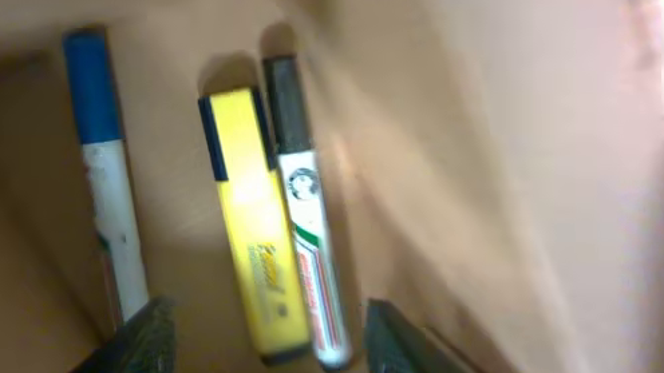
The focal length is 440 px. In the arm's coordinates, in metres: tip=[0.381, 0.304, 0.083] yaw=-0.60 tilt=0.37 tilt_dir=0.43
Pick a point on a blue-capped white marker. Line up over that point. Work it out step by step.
Blue-capped white marker: at (105, 175)
Spot straight below the gripper: (232, 223)
Error right in the image ~ -0.048 m
Error up in the image ~ 0.021 m
Image right, in the arm's axes = (cos(yaw), sin(yaw)) = (cos(-0.60), sin(-0.60)) = (0.825, -0.565)
Image up, in the arm's axes = (-sin(yaw), cos(yaw)) = (0.565, 0.825)
Move = error right * image right + error up * image up = -0.048 * (0.825, -0.565) + 0.021 * (0.565, 0.825) = (-0.028, 0.044) m
Goal = tip + move = (0.381, 0.304) + (-0.028, 0.044) = (0.353, 0.348) m
Distance to move = sqrt((-0.028)**2 + 0.044**2) = 0.052 m
Lined up before the move (within 0.02 m)? 0.052 >= 0.02, so no
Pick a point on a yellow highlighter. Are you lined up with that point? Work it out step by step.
Yellow highlighter: at (248, 229)
Spot straight below the gripper: (232, 223)
Error right in the image ~ 0.006 m
Error up in the image ~ -0.002 m
Image right, in the arm's axes = (cos(yaw), sin(yaw)) = (cos(-0.60), sin(-0.60)) = (0.825, -0.565)
Image up, in the arm's axes = (-sin(yaw), cos(yaw)) = (0.565, 0.825)
Move = error right * image right + error up * image up = 0.006 * (0.825, -0.565) + (-0.002) * (0.565, 0.825) = (0.004, -0.005) m
Goal = tip + move = (0.381, 0.304) + (0.004, -0.005) = (0.385, 0.299) m
Distance to move = sqrt(0.004**2 + (-0.005)**2) = 0.006 m
Lined up (within 0.02 m)? 0.006 < 0.02, so yes
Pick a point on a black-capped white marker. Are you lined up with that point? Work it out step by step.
Black-capped white marker: at (304, 242)
Spot straight below the gripper: (232, 223)
Error right in the image ~ 0.029 m
Error up in the image ~ -0.009 m
Image right, in the arm's axes = (cos(yaw), sin(yaw)) = (cos(-0.60), sin(-0.60)) = (0.825, -0.565)
Image up, in the arm's axes = (-sin(yaw), cos(yaw)) = (0.565, 0.825)
Move = error right * image right + error up * image up = 0.029 * (0.825, -0.565) + (-0.009) * (0.565, 0.825) = (0.019, -0.024) m
Goal = tip + move = (0.381, 0.304) + (0.019, -0.024) = (0.400, 0.280) m
Distance to move = sqrt(0.019**2 + (-0.024)**2) = 0.031 m
Lined up (within 0.02 m)? 0.031 >= 0.02, so no
